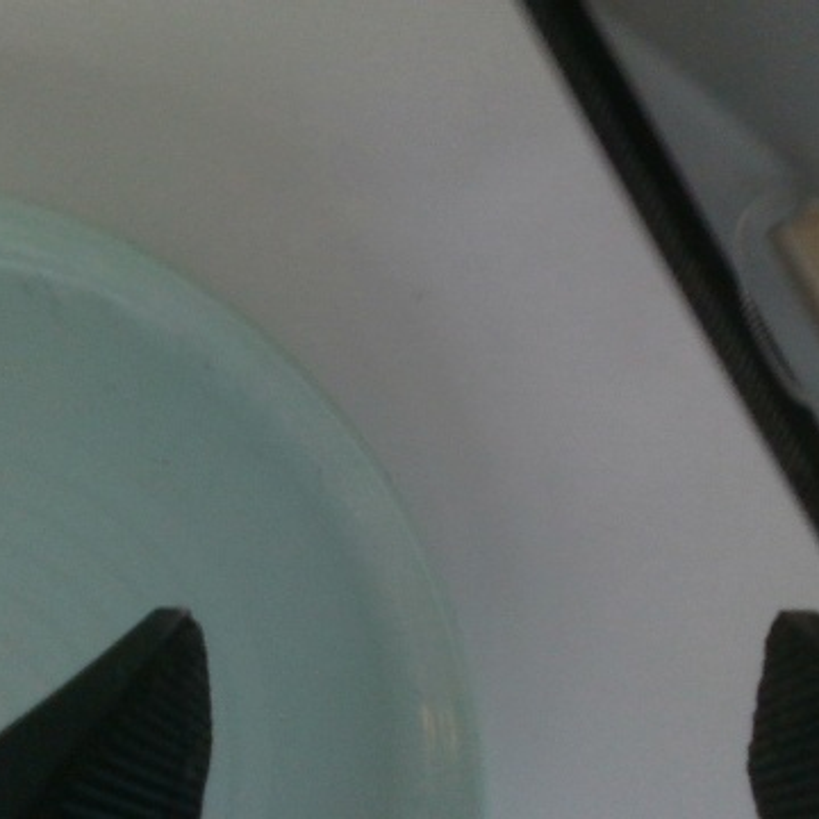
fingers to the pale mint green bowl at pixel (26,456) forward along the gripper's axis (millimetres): 55
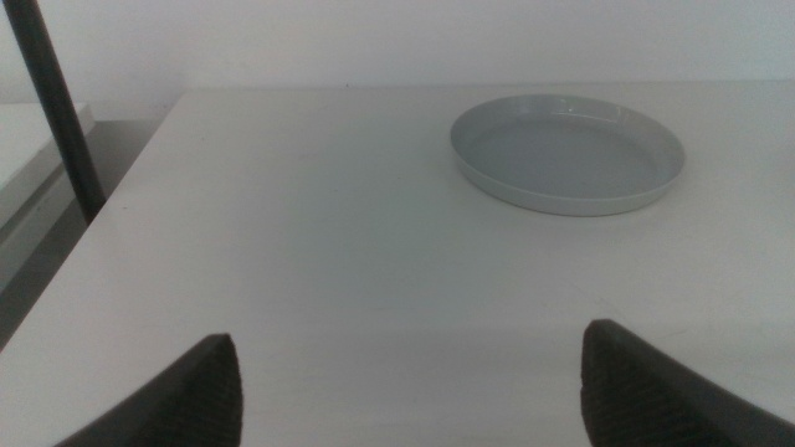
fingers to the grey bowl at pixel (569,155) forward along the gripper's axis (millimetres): 371
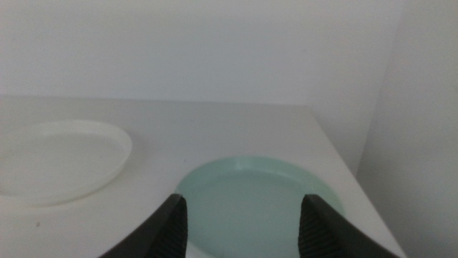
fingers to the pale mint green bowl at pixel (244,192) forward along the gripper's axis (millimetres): 243
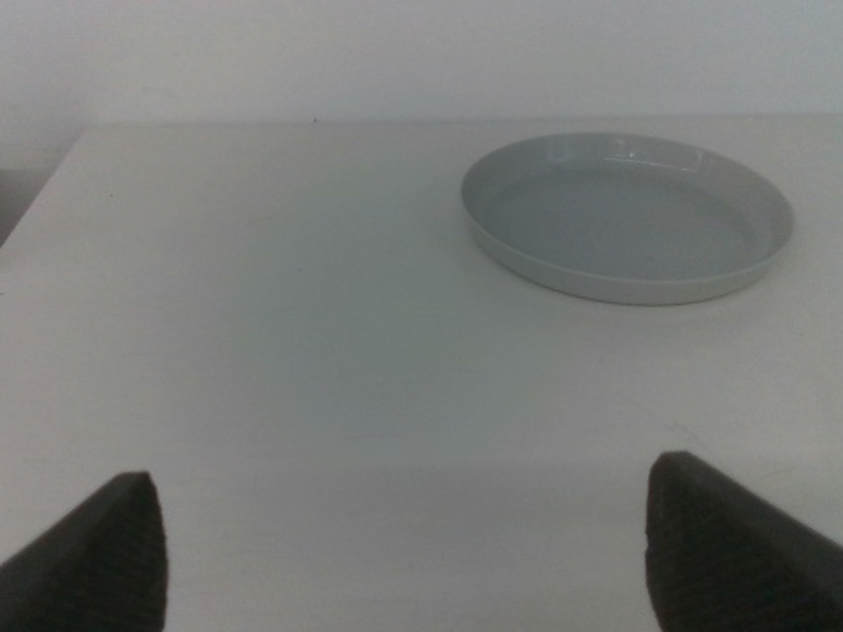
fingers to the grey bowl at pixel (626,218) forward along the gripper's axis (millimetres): 370
